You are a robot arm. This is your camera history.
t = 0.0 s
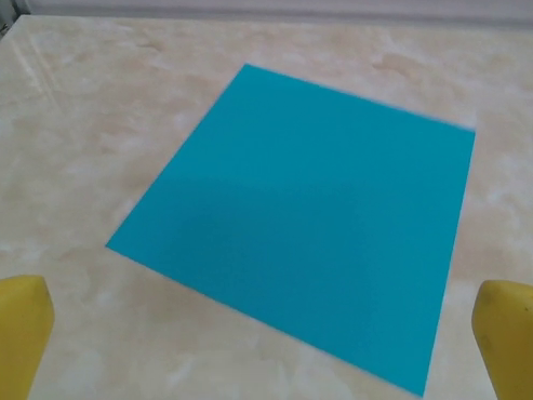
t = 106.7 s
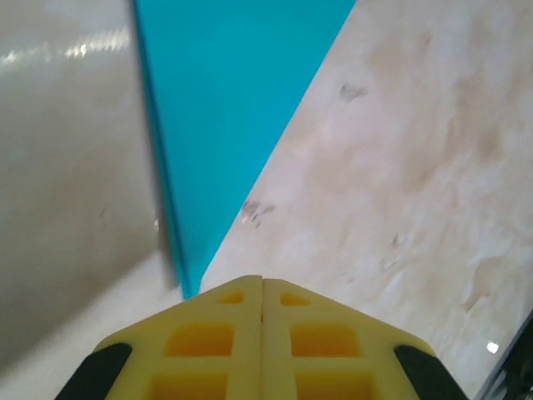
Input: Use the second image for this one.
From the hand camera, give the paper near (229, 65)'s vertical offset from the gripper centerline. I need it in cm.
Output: 4.1 cm up in the tool frame.
